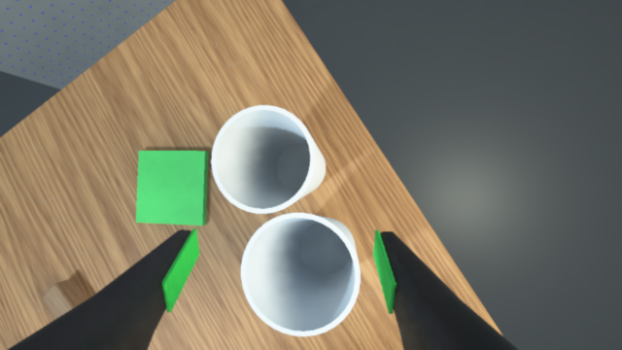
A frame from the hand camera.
Question: What's the straight distance from the spot at x=250, y=157 over to the block at x=63, y=297?
Answer: 0.251 m.

Question: Find the depth of the cup at x=301, y=273.
Answer: 0.322 m.

Question: the spot at x=250, y=157 further than 0.2 m from cam
Answer: Yes.

Question: More than 0.68 m between the camera and the tile at x=172, y=187?
Answer: No.

Question: Compute the depth of the block at x=63, y=297 in camera coordinates.
Answer: 0.369 m.

Question: Compute the depth of the spot at x=9, y=69 in camera coordinates.
Answer: 0.778 m.

Question: Tell me: the spot at x=400, y=191 or the spot at x=105, y=13, which is nearer the camera?
Answer: The spot at x=400, y=191.

